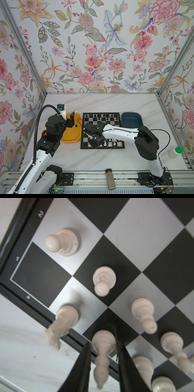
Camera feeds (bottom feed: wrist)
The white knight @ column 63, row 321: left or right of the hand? left
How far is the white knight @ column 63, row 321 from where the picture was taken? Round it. 8 centimeters
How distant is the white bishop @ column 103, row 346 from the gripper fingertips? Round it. 1 centimeter
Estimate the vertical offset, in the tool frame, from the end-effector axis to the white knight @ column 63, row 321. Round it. up by 3 centimeters
